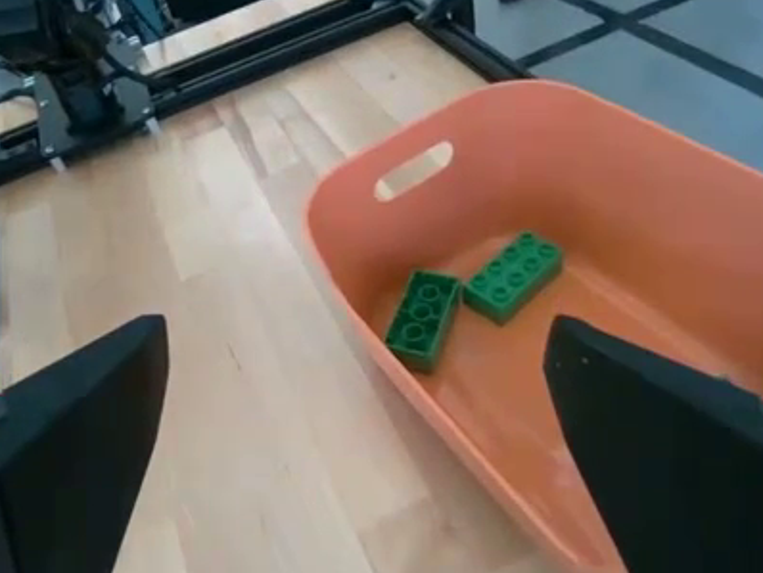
[request] Estimate the green block seen at column 524, row 267's real width, not how big it looks in the image. (in cm) Digits only.
[reply] 3.3
[request] what length is the green block seen at column 524, row 267
(in cm) Digits only.
[reply] 6.8
